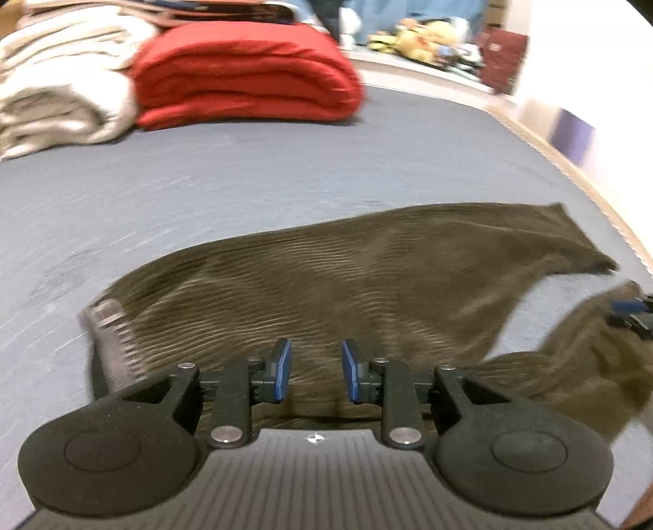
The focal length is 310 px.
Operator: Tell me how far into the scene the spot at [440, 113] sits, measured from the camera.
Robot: 99.3 cm
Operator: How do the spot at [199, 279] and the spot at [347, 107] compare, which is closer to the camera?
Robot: the spot at [199, 279]
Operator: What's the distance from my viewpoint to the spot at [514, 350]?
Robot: 31.0 cm
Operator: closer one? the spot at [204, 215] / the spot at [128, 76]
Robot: the spot at [204, 215]
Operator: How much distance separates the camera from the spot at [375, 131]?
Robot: 72.7 cm
